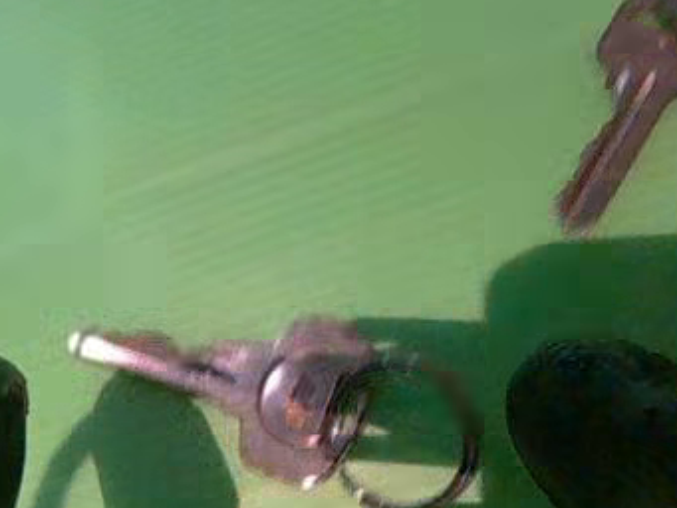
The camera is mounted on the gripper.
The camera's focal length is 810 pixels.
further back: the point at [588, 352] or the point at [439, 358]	The point at [439, 358]
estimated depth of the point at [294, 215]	0.135 m
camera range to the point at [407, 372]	0.116 m
